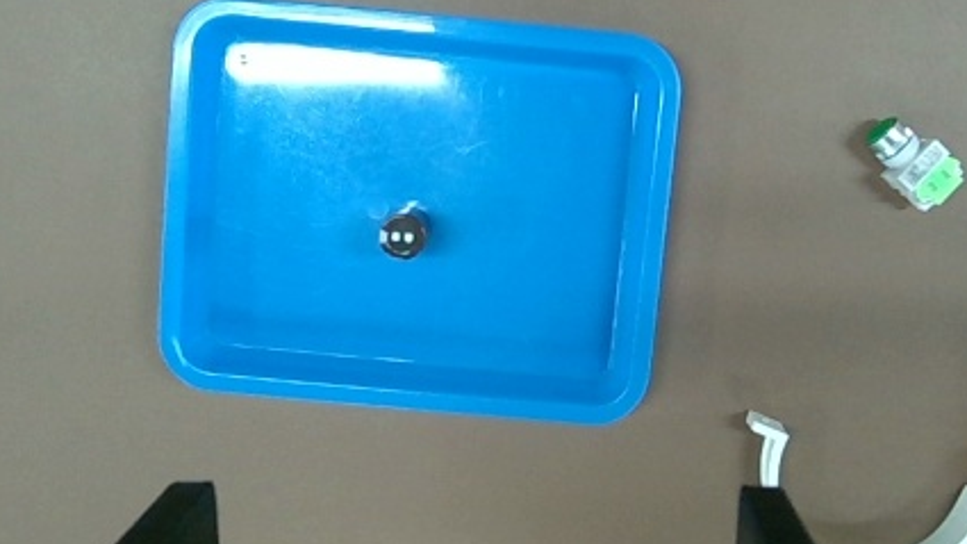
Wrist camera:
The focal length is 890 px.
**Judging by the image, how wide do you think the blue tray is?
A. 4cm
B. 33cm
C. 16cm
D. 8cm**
B

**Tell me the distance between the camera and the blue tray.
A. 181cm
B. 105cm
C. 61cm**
C

